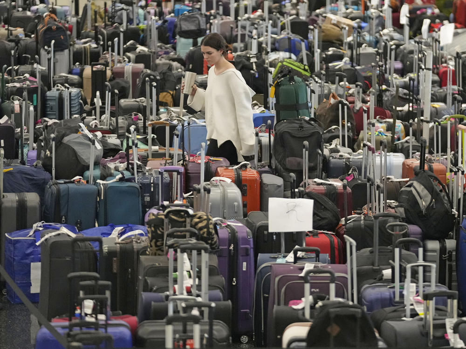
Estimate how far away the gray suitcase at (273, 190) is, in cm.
1508.6
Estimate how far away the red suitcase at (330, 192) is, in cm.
1445.3
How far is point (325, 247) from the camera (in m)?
12.84
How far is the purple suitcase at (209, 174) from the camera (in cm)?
1557.0
